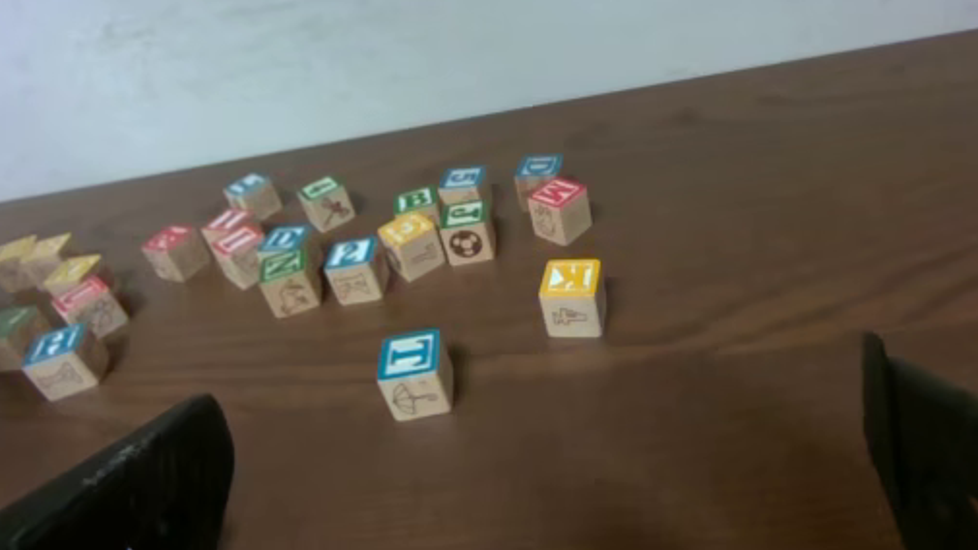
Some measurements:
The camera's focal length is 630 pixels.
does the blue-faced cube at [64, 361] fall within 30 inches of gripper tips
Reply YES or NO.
YES

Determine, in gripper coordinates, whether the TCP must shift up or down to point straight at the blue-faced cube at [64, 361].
down

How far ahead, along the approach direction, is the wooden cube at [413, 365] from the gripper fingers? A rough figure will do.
roughly 7 inches

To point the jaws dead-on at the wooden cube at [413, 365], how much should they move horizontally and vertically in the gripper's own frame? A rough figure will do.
left 2 inches; down 5 inches

